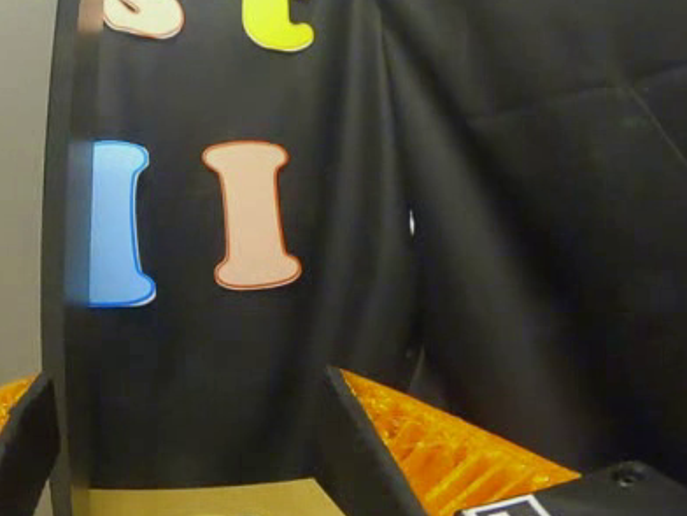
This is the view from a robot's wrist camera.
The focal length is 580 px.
Question: depth from camera for the point at (149, 6)
(in mm)
Answer: 867 mm

Question: Out of the point at (121, 157) and the point at (153, 360), which one is the farther away?
Answer: the point at (153, 360)

Question: Please tell me the depth of the point at (290, 86) as seen from the camera. (in mm)
Answer: 1047 mm

